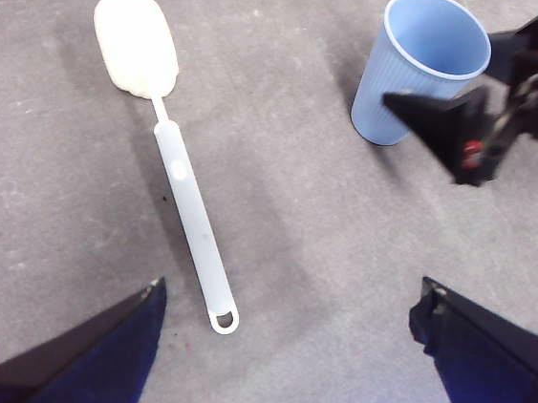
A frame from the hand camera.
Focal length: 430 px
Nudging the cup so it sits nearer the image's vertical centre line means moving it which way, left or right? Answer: left
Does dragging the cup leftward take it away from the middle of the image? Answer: no
